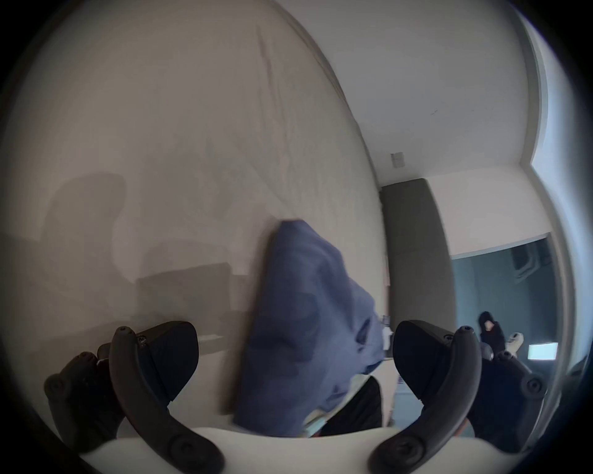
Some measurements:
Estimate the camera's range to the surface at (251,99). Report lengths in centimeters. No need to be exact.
About 12 centimeters
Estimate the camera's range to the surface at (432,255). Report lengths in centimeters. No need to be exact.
About 102 centimeters
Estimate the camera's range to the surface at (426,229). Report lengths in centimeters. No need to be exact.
About 113 centimeters
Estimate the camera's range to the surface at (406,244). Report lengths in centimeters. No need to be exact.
About 117 centimeters
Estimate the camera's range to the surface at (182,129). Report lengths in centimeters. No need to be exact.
About 7 centimeters
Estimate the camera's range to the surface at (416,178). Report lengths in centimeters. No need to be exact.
About 140 centimeters
